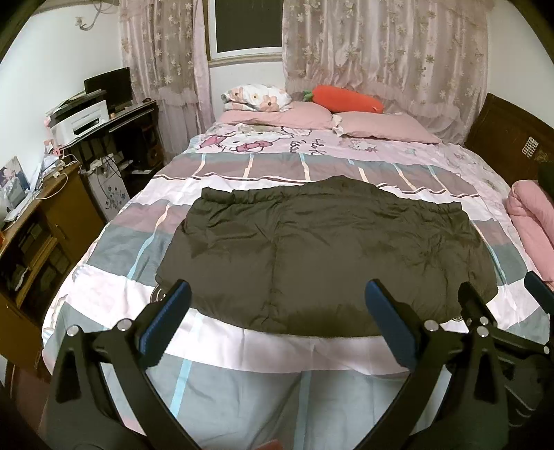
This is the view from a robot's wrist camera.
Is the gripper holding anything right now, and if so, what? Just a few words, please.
Nothing, the jaws are empty.
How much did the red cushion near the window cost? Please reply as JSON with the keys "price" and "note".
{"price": null, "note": "The price can't be told from a photo."}
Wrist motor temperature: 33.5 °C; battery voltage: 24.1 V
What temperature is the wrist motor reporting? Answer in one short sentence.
The wrist motor is reporting 33.5 °C.
Checking: how far is the point at column 398, row 134 from my camera right now, in cm?
The camera is 105.0 cm from the point at column 398, row 134.
The point at column 452, row 138 and the point at column 312, row 352: which is further from the camera?
It would be the point at column 452, row 138.
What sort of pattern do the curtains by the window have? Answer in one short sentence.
The curtains have a floral pattern.
Where along the depth axis is the point at column 309, row 251, counting from the camera, in cm?
Roughly 31.9 cm from the viewpoint.
Which has the larger distance to the camera, the striped pink-and-grey bedspread at column 242, row 169 or the point at column 428, row 230?
The striped pink-and-grey bedspread at column 242, row 169 is the more distant one.
